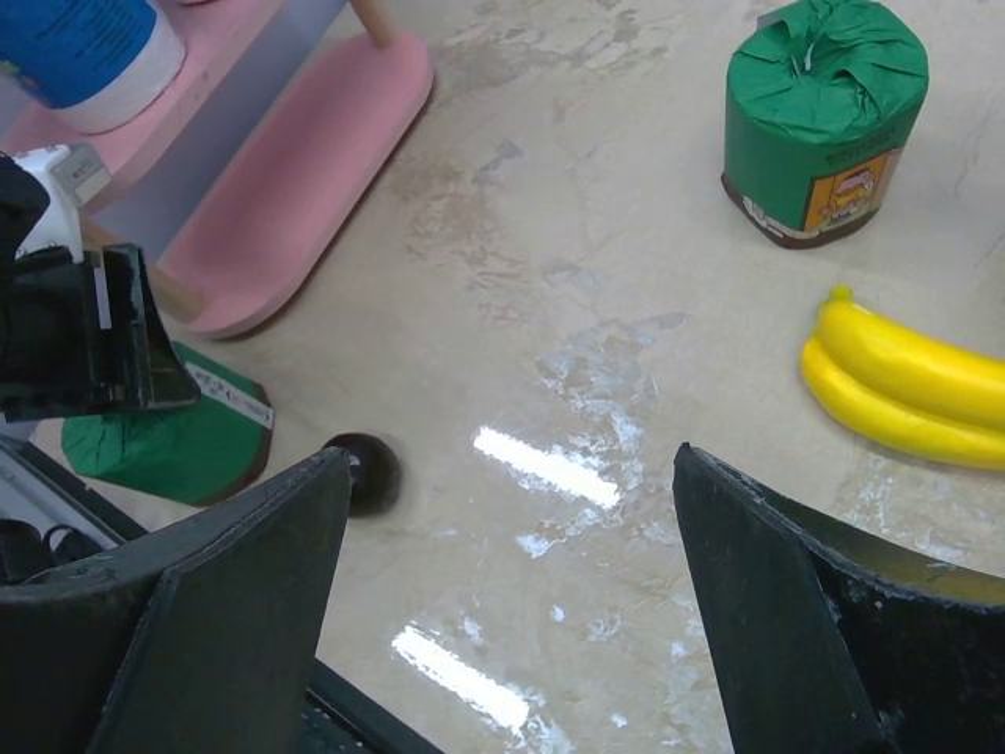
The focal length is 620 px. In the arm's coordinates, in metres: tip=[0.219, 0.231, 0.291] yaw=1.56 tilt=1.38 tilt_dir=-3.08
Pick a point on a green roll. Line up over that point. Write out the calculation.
Green roll: at (828, 82)
Where the gripper would land: (658, 617)
Offset right in the picture ≈ 0.146 m
Offset up in the picture ≈ 0.277 m
Picture right, in the arm's axes = (cos(yaw), sin(yaw)) = (cos(1.56), sin(1.56)) = (0.011, 1.000)
Picture up, in the arm's axes = (-sin(yaw), cos(yaw)) = (-1.000, 0.011)
Move = offset right × picture right + offset up × picture up = 0.146 × (0.011, 1.000) + 0.277 × (-1.000, 0.011) = (-0.275, 0.149) m
Goal = tip + move = (0.219, 0.231) + (-0.275, 0.149) = (-0.056, 0.380) m
Distance to move = √((-0.275)² + 0.149²) = 0.313 m
Lined up before the move (within 0.02 m)? 0.313 ≥ 0.02, so no
